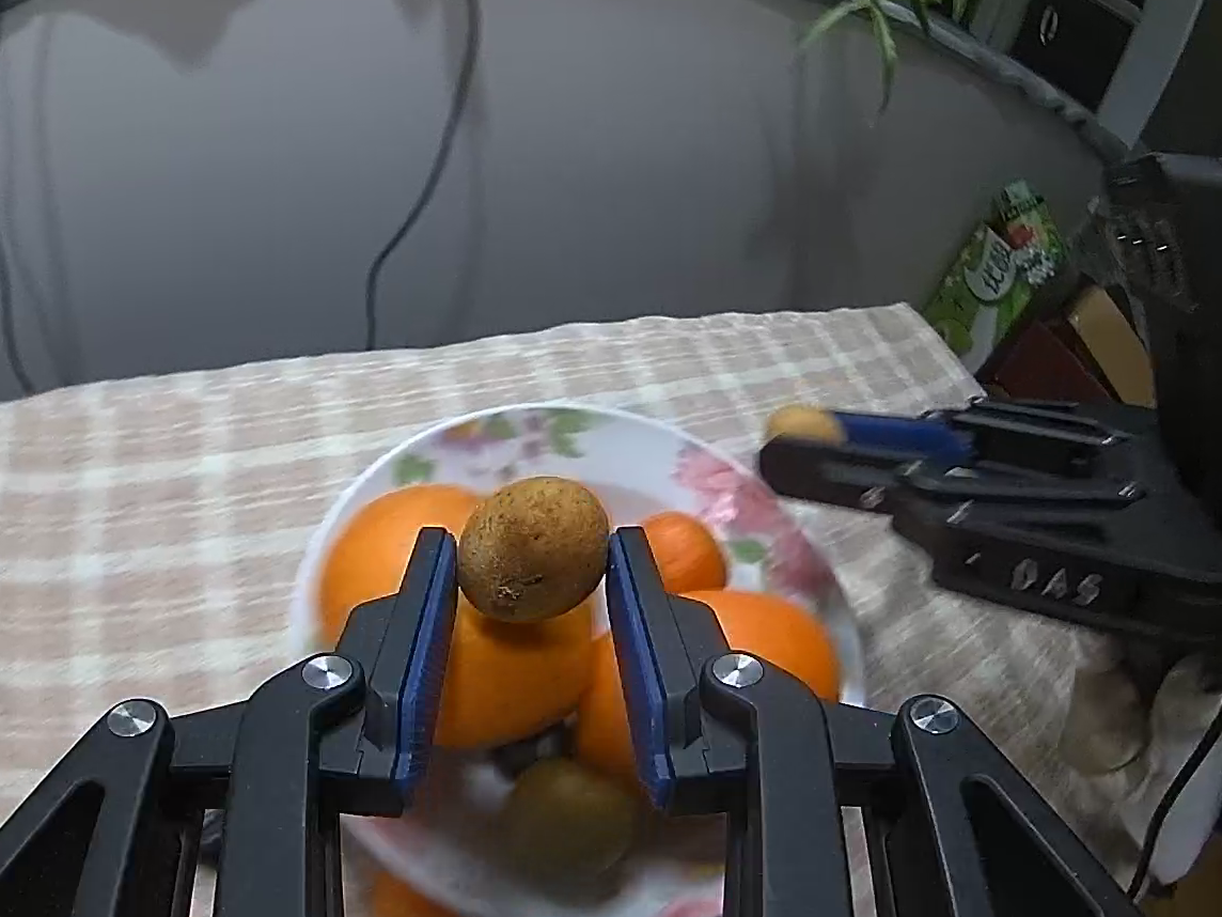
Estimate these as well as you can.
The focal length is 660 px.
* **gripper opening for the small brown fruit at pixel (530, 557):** 2.7 centimetres.
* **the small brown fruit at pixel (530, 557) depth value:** 11.2 centimetres.
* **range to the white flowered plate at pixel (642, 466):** 23.8 centimetres.
